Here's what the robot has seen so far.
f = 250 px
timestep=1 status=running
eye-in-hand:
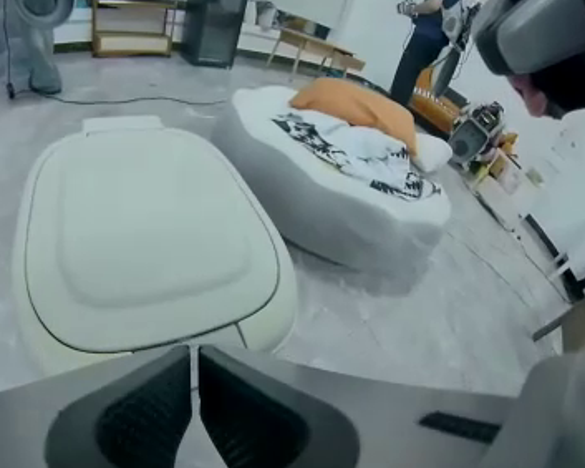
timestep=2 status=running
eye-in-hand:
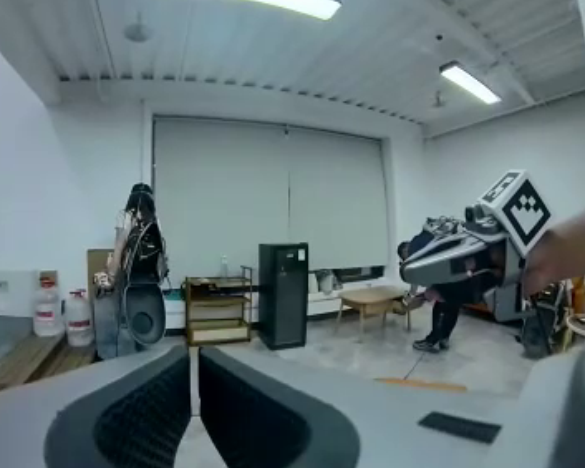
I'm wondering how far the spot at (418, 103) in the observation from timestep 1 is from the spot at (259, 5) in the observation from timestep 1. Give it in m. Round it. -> Roughly 2.4 metres
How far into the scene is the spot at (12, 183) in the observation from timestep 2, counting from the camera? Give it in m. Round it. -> Roughly 1.5 metres
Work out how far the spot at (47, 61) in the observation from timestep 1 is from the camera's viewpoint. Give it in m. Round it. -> Roughly 0.7 metres
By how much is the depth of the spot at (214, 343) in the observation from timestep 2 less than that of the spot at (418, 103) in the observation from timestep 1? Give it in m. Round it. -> 0.9 metres
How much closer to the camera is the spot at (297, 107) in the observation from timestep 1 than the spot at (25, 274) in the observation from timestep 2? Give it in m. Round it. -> 0.5 metres
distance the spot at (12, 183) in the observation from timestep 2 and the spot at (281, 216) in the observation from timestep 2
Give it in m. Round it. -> Roughly 3.3 metres
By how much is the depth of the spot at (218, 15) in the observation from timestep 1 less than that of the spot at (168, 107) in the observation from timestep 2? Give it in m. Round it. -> 0.9 metres
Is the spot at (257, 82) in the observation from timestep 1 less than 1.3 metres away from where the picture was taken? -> No
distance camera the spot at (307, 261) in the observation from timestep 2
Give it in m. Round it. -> Roughly 2.7 metres
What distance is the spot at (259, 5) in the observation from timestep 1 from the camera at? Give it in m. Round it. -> Roughly 2.3 metres
